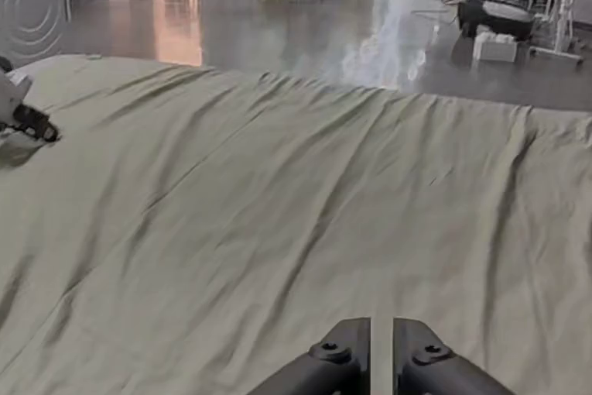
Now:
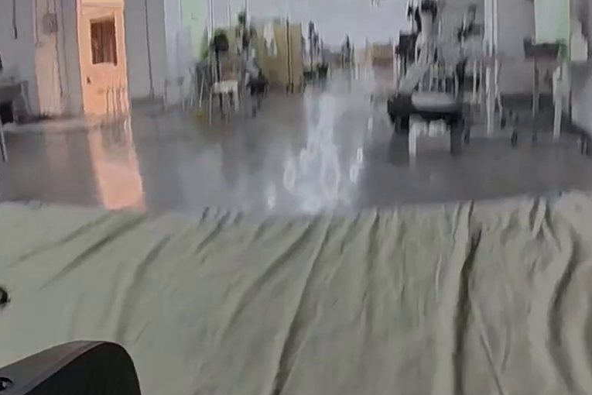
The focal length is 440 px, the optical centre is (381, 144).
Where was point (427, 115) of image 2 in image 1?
[496, 24]
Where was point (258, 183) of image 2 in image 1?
[318, 65]
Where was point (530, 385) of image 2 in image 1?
[561, 282]
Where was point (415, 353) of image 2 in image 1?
[454, 229]
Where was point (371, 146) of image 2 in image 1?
[434, 47]
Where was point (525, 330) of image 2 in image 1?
[565, 230]
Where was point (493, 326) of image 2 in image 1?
[534, 220]
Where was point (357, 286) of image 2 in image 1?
[407, 159]
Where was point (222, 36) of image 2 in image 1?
out of view
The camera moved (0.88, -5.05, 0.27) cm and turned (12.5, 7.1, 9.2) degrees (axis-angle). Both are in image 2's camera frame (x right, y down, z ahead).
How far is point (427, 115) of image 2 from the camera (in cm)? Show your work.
In image 1: (496, 24)
Lens distortion: small
With the camera's turn undone = (496, 24) rotated by (-12.5, -7.1, -9.2) degrees = (424, 113)
Shift in x = 424 − 427 = -3 px, too small to triangulate
Depth ≈ 400.8 cm
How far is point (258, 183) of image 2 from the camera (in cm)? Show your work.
In image 1: (318, 65)
Lens distortion: small
With the camera's turn undone = (318, 65) rotated by (-12.5, -7.1, -9.2) degrees = (258, 176)
Shift in y = 176 − 183 = -7 px, too small to triangulate
Depth ≈ 307.6 cm
